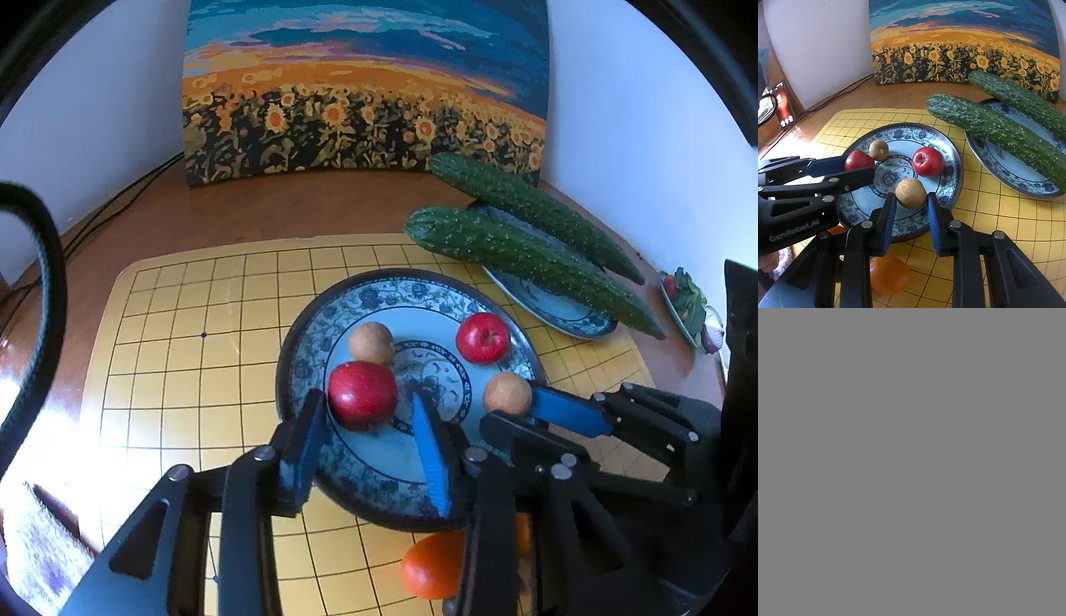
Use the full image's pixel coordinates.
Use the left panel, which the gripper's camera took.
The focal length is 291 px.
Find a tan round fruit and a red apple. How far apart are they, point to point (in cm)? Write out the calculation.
Tan round fruit: at (371, 342), depth ≈ 13.7 cm
Red apple: at (482, 338), depth ≈ 14.3 cm
Offset in the image plane ≈ 5.8 cm
Depth offset = 14.3 - 13.7 = 0.6 cm
Total distance = √(offset in the image plane² + depth offset²) = √(5.8² + 0.6²) = 5.8 cm
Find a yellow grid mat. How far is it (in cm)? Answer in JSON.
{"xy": [189, 332], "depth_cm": 15.2}
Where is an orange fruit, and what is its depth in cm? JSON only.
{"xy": [433, 564], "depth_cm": 8.1}
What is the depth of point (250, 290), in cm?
17.6
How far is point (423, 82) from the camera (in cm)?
24.8
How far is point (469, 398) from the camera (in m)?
0.148
